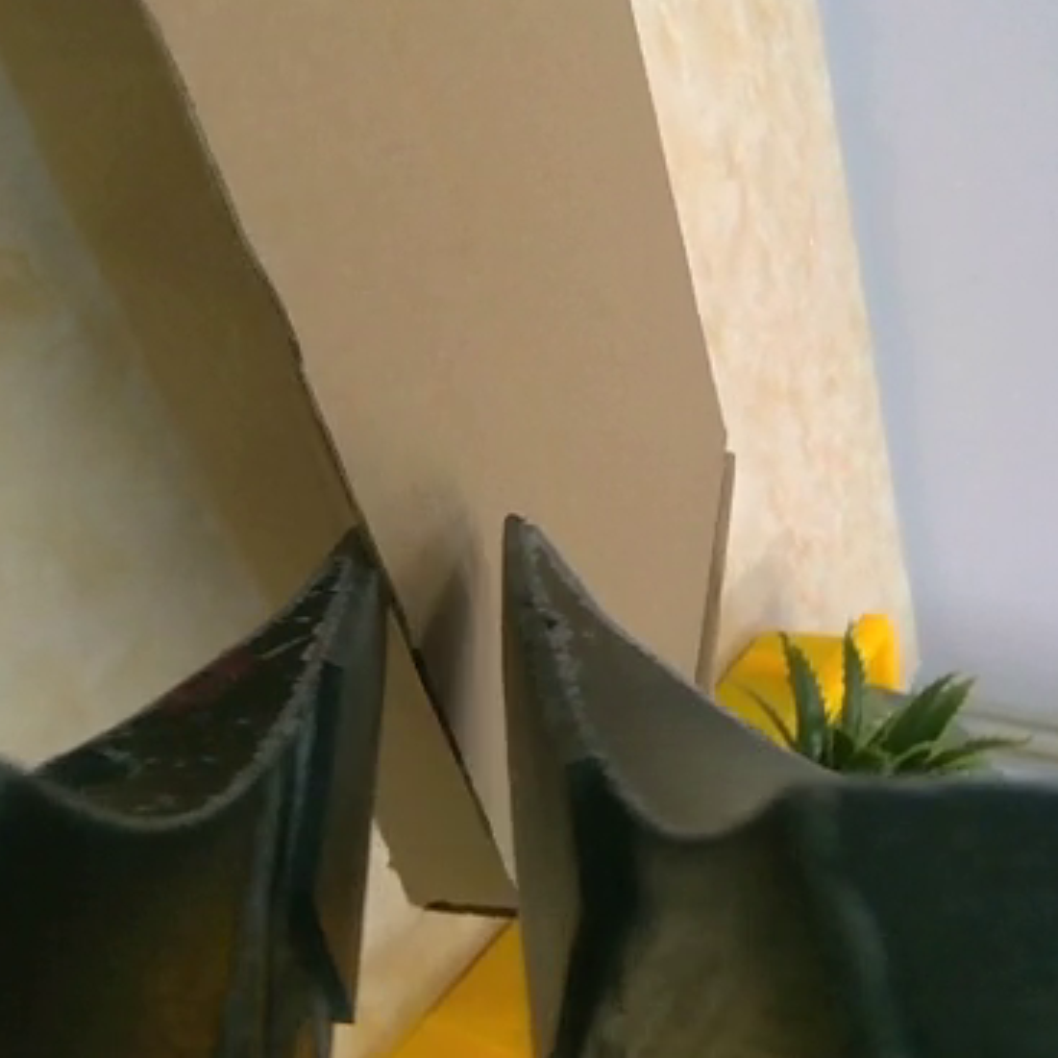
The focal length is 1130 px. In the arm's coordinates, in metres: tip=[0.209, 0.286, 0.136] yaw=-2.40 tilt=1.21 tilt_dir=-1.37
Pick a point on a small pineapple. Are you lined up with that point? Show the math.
Small pineapple: at (892, 742)
Going straight down, the gripper lands at: (417, 544)
Gap right in the picture ≈ 0.280 m
Gap up in the picture ≈ -0.084 m
Picture right, in the arm's axes = (cos(yaw), sin(yaw)) = (cos(-2.40), sin(-2.40)) = (-0.737, -0.675)
Picture up, in the arm's axes = (-sin(yaw), cos(yaw)) = (0.675, -0.737)
Move = gap right × picture right + gap up × picture up = 0.280 × (-0.737, -0.675) + (-0.084) × (0.675, -0.737) = (-0.263, -0.127) m
Goal = tip + move = (0.209, 0.286) + (-0.263, -0.127) = (-0.054, 0.159) m
Length of the move = √((-0.263)² + (-0.127)²) = 0.292 m
Lined up (within 0.02 m)? 0.292 ≥ 0.02, so no
